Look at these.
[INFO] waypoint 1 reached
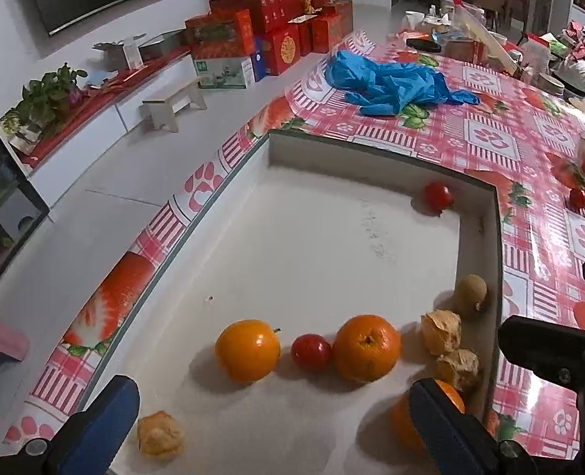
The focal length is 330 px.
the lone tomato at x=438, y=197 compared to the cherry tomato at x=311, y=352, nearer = The cherry tomato
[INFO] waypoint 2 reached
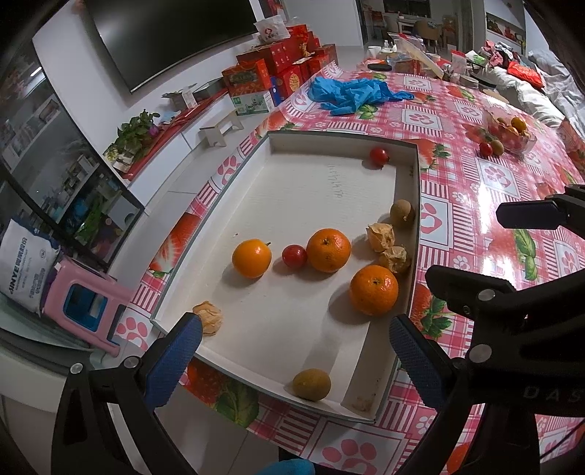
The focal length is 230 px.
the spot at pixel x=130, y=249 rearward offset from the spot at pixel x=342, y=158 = 84.7 cm
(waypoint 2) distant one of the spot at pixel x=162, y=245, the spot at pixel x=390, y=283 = The spot at pixel x=162, y=245
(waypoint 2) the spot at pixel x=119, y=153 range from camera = 105.3 cm
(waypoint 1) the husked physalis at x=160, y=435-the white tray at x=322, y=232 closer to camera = The husked physalis
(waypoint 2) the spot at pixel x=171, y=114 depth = 136.9 cm
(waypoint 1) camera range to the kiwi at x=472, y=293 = 18.3 cm
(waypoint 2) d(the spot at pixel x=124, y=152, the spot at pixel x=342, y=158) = 154.5 cm
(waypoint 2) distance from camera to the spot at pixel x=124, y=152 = 108.4 cm
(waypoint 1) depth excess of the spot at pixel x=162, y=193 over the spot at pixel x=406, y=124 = 83.5 cm
